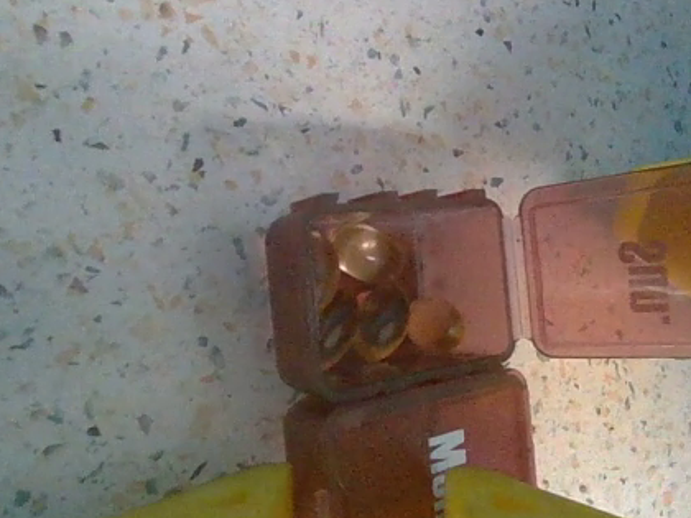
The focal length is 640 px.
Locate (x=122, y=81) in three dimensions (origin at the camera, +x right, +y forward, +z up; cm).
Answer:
(-3.3, 9.6, 2.7)

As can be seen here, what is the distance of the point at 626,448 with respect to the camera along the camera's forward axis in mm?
152

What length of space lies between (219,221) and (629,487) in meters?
0.119

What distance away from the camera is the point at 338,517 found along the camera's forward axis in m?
0.087

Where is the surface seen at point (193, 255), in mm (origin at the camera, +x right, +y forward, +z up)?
(-24, 100, 0)

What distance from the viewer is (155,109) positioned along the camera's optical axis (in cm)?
9.8

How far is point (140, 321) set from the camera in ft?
0.312

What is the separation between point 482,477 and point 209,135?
0.066 m

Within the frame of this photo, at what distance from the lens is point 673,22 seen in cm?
17.7

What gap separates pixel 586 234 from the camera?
4.40 inches

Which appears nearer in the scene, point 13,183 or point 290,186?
point 13,183

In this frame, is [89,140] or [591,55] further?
[591,55]

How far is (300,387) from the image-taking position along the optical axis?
3.73 inches

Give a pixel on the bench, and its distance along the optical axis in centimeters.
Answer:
(30, 119), 8.9 centimeters

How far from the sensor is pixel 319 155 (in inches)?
4.46

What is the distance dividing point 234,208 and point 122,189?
18mm

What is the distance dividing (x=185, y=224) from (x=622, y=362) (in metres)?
0.111
